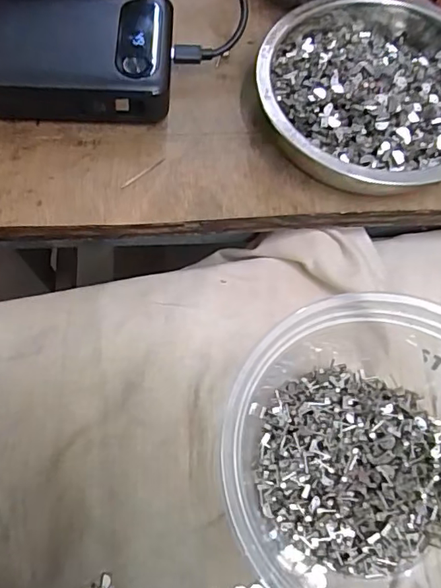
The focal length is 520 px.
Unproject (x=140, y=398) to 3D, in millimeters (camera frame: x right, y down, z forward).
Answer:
(-40, 51, 245)

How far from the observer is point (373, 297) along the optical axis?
22.8 cm

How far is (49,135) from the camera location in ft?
0.90

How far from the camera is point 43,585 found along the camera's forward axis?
0.685 ft

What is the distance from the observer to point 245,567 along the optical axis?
222 millimetres

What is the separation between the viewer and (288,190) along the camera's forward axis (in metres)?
0.28

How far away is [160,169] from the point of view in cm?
27.2

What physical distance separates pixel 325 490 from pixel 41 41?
0.874 ft

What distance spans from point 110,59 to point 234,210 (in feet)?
0.33

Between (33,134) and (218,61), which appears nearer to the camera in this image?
(33,134)

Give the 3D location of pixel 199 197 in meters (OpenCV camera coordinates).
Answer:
(-0.012, -0.049, 0.267)

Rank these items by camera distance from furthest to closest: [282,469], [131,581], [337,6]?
[337,6] → [282,469] → [131,581]

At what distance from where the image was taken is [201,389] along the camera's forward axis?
25.1 cm

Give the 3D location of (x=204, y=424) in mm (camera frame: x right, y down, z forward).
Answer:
(-9, 62, 244)

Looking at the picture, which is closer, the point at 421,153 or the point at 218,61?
the point at 421,153

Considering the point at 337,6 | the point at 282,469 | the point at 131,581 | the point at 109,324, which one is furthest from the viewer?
the point at 337,6

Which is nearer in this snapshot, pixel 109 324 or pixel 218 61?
pixel 109 324

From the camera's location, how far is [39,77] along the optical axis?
10.14 inches

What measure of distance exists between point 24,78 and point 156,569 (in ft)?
0.80

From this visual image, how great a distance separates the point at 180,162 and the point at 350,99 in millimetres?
88

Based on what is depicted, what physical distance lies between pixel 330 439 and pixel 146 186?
15.3 centimetres

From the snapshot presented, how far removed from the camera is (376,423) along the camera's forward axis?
24.6 centimetres

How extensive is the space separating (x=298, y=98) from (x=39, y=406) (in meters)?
0.20
